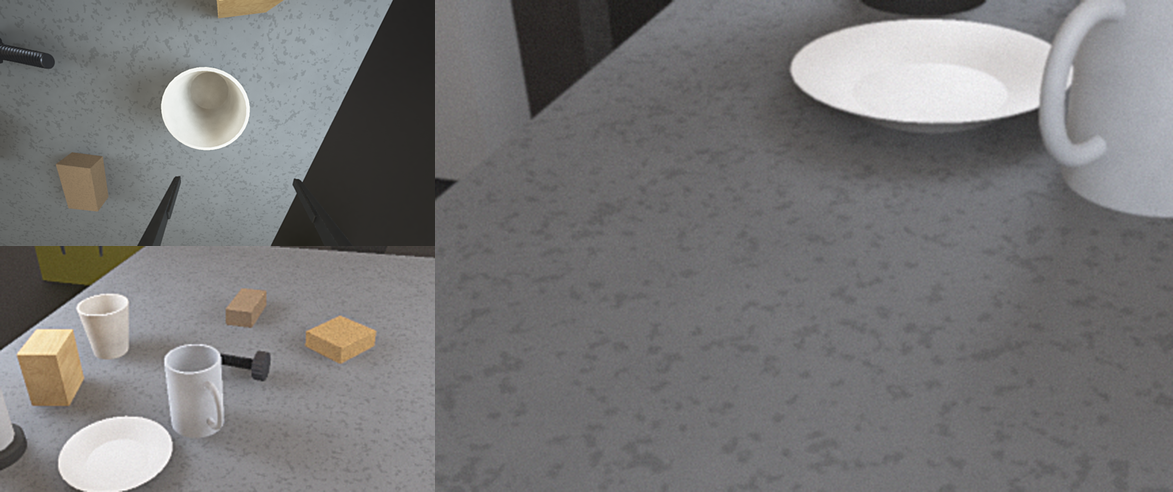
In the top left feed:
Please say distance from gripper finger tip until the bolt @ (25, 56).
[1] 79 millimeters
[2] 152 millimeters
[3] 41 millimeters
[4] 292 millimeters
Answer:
4
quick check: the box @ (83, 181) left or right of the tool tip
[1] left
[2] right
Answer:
1
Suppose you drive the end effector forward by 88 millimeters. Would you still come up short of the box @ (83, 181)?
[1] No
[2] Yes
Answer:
2
